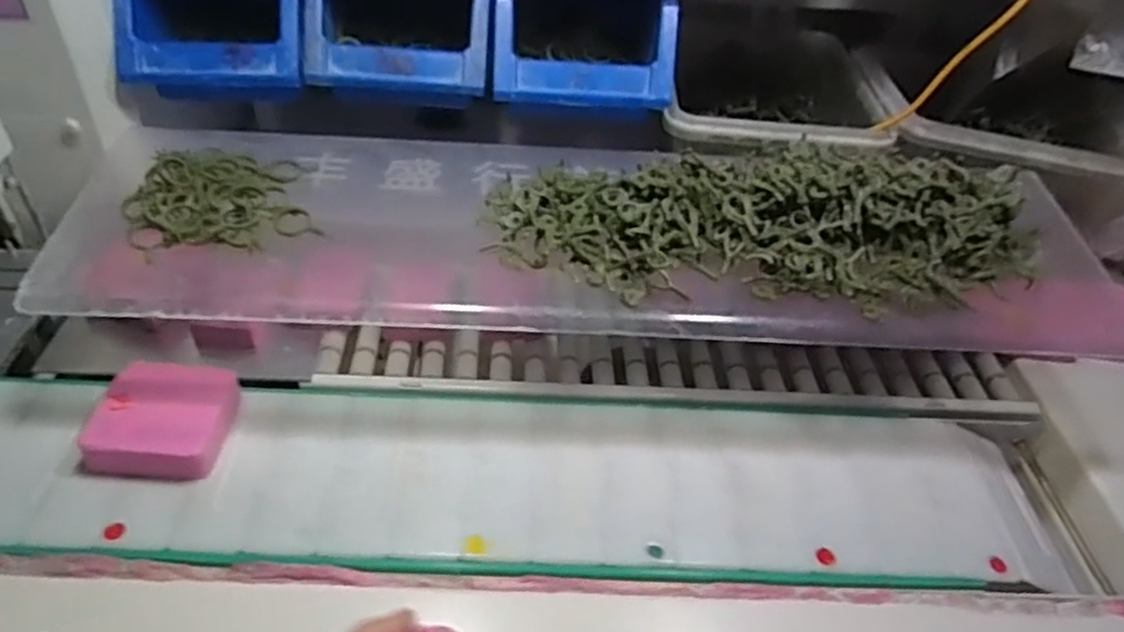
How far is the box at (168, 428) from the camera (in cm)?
43.6
